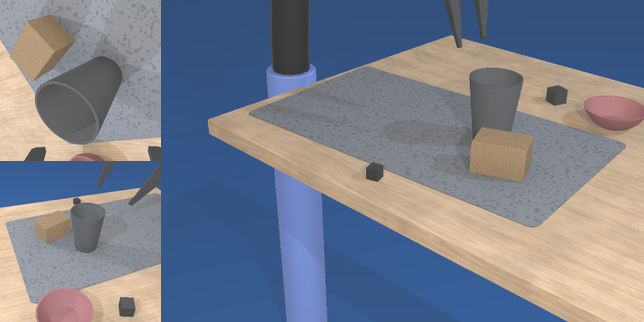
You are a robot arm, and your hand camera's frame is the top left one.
how far ahead of the gripper tips is the box along its axis
(Unit: inches) Digits only. Answer: 5.3
Is the cup left or right of the gripper, and by how much in inches? Digits only. Count right as positive. Answer: -1.3
How much reach is still needed along the approach axis to get level with the cup in inches? Digits only. Answer: 3.9
How far should the hand move laterally to line up with the box in inches? Digits only. Use signs: + is right. Answer: -2.8
